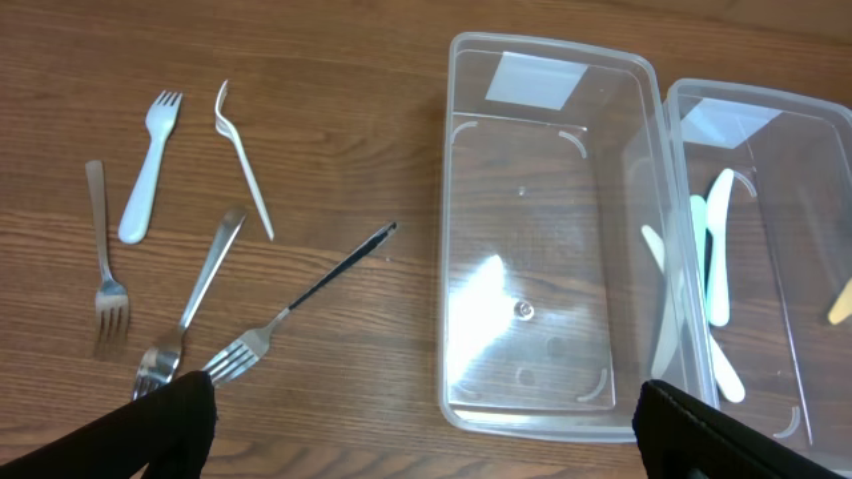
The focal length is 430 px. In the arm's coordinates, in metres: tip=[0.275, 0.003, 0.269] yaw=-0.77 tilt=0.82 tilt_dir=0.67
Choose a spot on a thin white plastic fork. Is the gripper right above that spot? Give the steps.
Thin white plastic fork: pixel (226, 128)
Going straight down, the gripper lands at: (378, 398)
Error right in the image ~ -0.155 m
Error up in the image ~ 0.240 m
Image right, in the arm's axes = (cos(yaw), sin(yaw)) = (cos(-0.77), sin(-0.77)) = (0.718, -0.696)
Image up, in the arm's axes = (-sin(yaw), cos(yaw)) = (0.696, 0.718)
Move = error right * image right + error up * image up = -0.155 * (0.718, -0.696) + 0.240 * (0.696, 0.718) = (0.056, 0.280) m
Goal = tip + move = (0.275, 0.003) + (0.056, 0.280) = (0.331, 0.283) m
Distance to move = sqrt(0.056**2 + 0.280**2) = 0.286 m
Lined up (within 0.02 m)? 0.286 >= 0.02, so no
